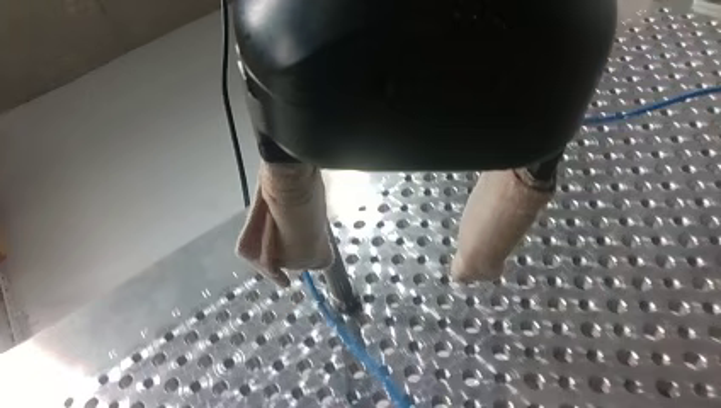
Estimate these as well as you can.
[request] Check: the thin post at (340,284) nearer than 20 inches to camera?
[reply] yes
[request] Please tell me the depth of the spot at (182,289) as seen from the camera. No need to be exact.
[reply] 13 inches
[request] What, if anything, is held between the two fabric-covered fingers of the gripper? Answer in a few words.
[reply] Nothing is held between them
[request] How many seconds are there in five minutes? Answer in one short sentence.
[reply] There are 300 seconds in five minutes.
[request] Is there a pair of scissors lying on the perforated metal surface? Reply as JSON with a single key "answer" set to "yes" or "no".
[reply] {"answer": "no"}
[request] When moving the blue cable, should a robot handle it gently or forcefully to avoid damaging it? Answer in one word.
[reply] Gently
